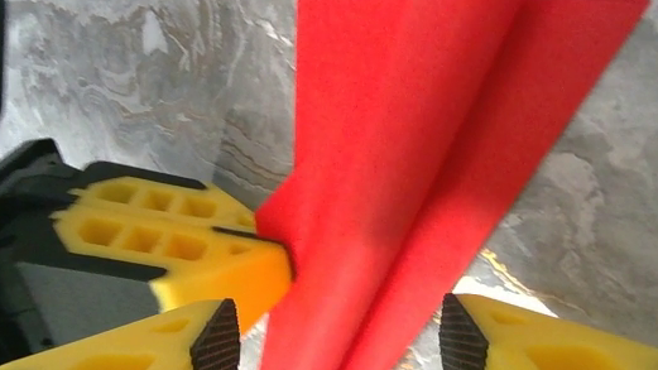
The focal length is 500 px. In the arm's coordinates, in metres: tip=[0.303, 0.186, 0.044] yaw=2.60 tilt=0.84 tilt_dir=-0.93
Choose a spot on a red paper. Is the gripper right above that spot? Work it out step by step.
Red paper: pixel (437, 89)
Spot straight below the gripper: (426, 273)
Offset right in the image ≈ 0.008 m
Offset up in the image ≈ 0.042 m
Image right, in the arm's axes = (cos(yaw), sin(yaw)) = (cos(2.60), sin(2.60)) = (-0.857, 0.516)
Image up, in the arm's axes = (-sin(yaw), cos(yaw)) = (-0.516, -0.857)
Move = offset right × image right + offset up × image up = 0.008 × (-0.857, 0.516) + 0.042 × (-0.516, -0.857) = (-0.029, -0.032) m
Target = tip + move = (0.303, 0.186) + (-0.029, -0.032) = (0.274, 0.154) m
Distance to move = √((-0.029)² + (-0.032)²) = 0.043 m
Lined up (within 0.02 m)? 0.043 ≥ 0.02, so no
